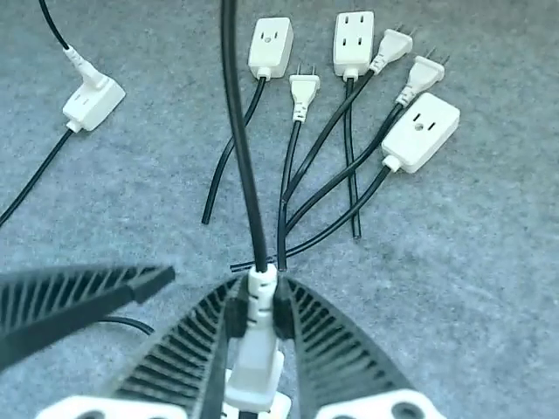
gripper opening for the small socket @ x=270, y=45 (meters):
0.033
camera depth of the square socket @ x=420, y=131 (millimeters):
259
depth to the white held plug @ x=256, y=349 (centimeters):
12.4
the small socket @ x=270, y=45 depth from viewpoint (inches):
12.6
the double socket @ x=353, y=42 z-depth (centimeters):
29.9
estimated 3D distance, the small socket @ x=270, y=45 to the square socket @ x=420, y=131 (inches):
5.6
